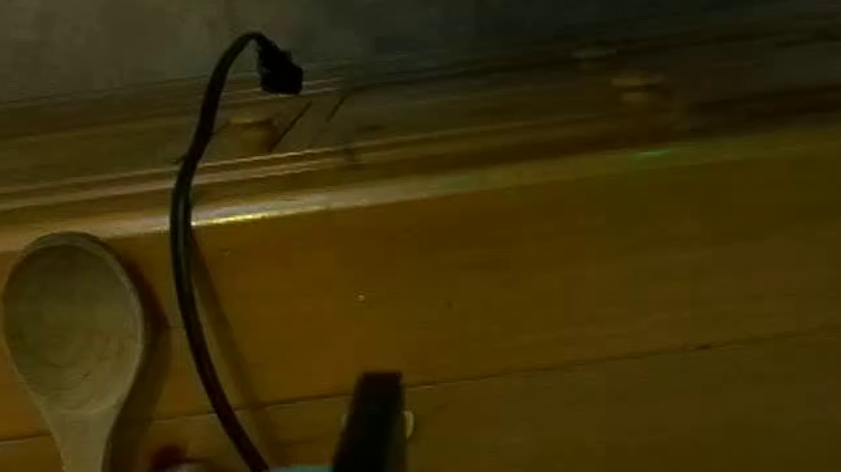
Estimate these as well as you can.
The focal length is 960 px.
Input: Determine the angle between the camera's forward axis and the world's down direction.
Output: 16°
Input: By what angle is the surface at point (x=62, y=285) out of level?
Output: 1°
